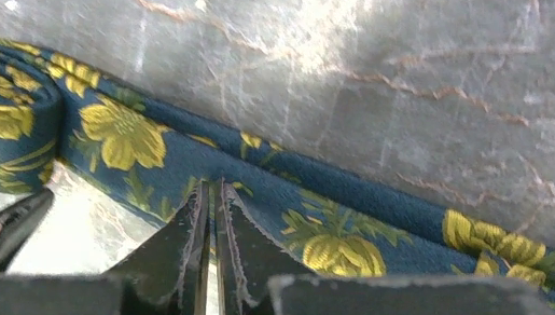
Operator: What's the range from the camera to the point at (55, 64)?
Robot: 0.186 meters
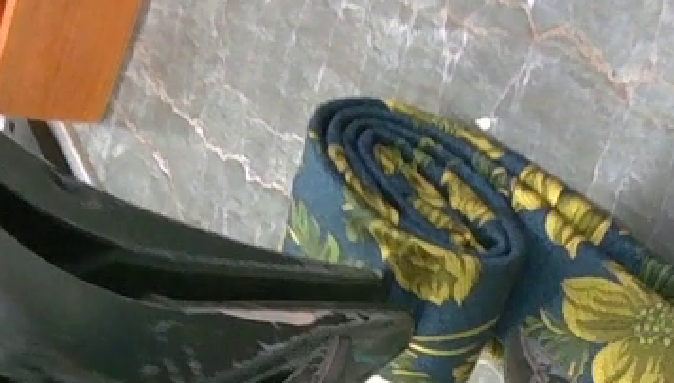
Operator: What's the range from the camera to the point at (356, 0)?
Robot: 0.254 meters
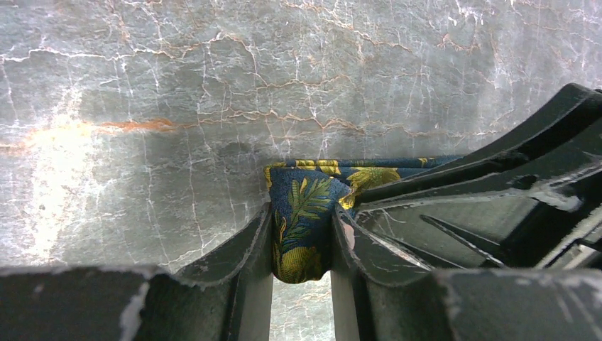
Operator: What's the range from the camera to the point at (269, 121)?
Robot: 0.164 meters
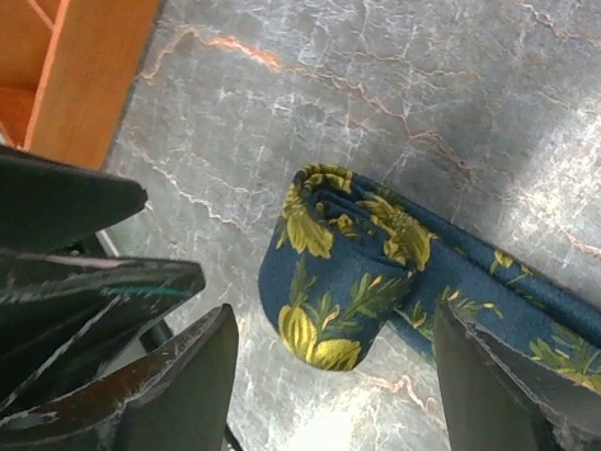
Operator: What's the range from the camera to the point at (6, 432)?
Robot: 0.065 meters
